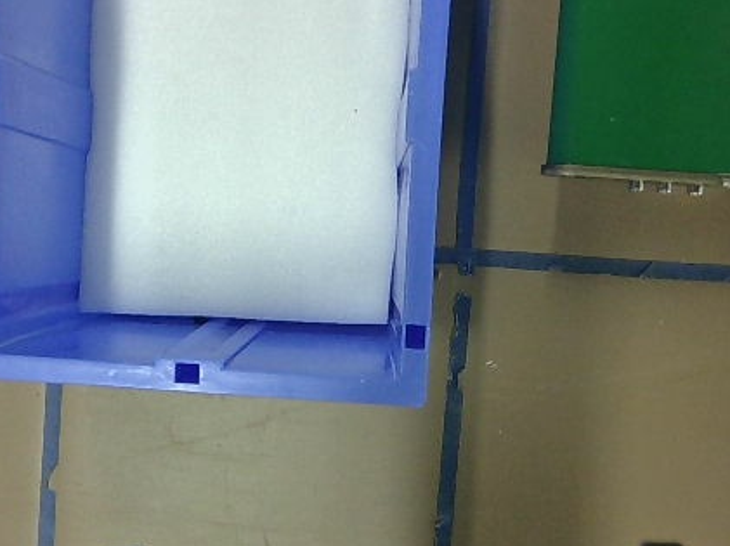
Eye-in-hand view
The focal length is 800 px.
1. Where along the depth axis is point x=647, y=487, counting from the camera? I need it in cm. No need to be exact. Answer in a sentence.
Looking through the camera, point x=647, y=487 is about 48cm away.
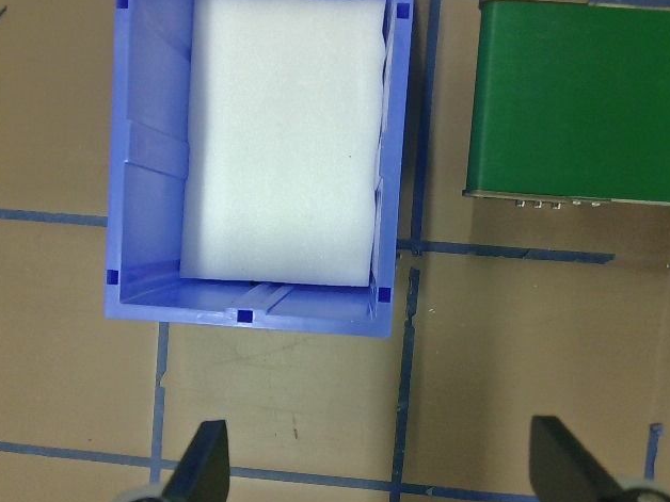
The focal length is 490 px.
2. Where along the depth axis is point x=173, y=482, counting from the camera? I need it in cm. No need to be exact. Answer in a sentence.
Looking through the camera, point x=173, y=482 is about 11cm away.
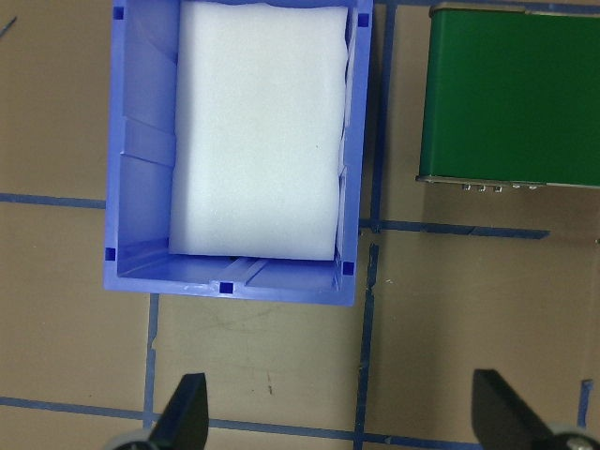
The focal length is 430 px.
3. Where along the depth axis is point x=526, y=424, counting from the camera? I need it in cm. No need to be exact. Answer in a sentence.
Looking through the camera, point x=526, y=424 is about 11cm away.
